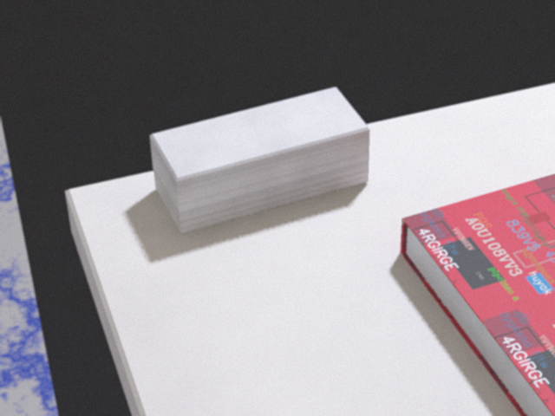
Straight-line distance, the point at (89, 400) to the block located at (259, 159), in metres? Return JSON.
Answer:
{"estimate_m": 0.535}
Straight-line distance, the point at (355, 155) to the point at (52, 133), in metres? Return JSON.
Answer:
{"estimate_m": 0.346}
Straight-line distance, the point at (1, 38) to the point at (432, 211), in metres? Return JSON.
Answer:
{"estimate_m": 0.380}
Straight-line distance, the point at (272, 161) to the point at (534, 54), in metres? Return JSON.
Answer:
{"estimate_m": 0.460}
Tell me if the point at (52, 133) is farther away than the block located at (259, 159). Return JSON.
Answer:
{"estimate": true}
